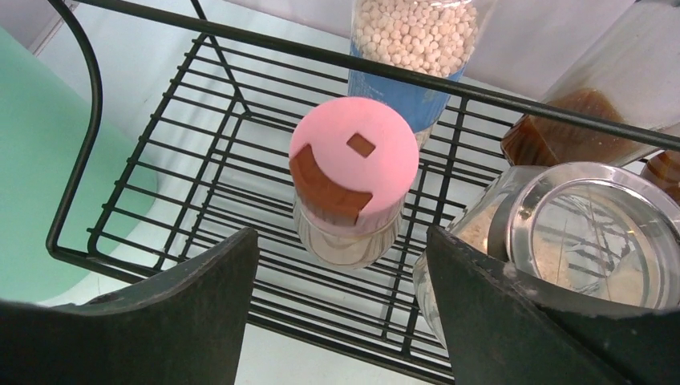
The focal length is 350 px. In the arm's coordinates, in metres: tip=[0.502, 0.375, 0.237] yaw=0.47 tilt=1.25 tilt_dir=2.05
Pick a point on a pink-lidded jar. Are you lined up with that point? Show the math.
Pink-lidded jar: pixel (353, 152)
Where the gripper would land if it went straight down: (341, 233)
Error right in the image ≈ 0.005 m
Error up in the image ≈ 0.020 m
Image right, in the arm's axes = (cos(yaw), sin(yaw)) = (cos(0.47), sin(0.47)) = (0.892, 0.453)
Image up, in the arm's axes = (-sin(yaw), cos(yaw)) = (-0.453, 0.892)
Move = error right × image right + error up × image up = 0.005 × (0.892, 0.453) + 0.020 × (-0.453, 0.892) = (-0.005, 0.020) m
Target = tip + move = (0.502, 0.375) + (-0.005, 0.020) = (0.497, 0.395) m
Distance to move = √((-0.005)² + 0.020²) = 0.021 m
Lined up (within 0.02 m)? 0.021 ≥ 0.02, so no
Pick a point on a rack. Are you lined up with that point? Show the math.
Rack: pixel (234, 188)
Where the gripper would land if it went straight down: (341, 233)
Error right in the image ≈ -0.122 m
Error up in the image ≈ 0.101 m
Image right, in the arm's axes = (cos(yaw), sin(yaw)) = (cos(0.47), sin(0.47)) = (0.892, 0.453)
Image up, in the arm's axes = (-sin(yaw), cos(yaw)) = (-0.453, 0.892)
Move = error right × image right + error up × image up = -0.122 × (0.892, 0.453) + 0.101 × (-0.453, 0.892) = (-0.155, 0.035) m
Target = tip + move = (0.502, 0.375) + (-0.155, 0.035) = (0.347, 0.410) m
Distance to move = √((-0.155)² + 0.035²) = 0.159 m
Lined up (within 0.02 m)? 0.159 ≥ 0.02, so no
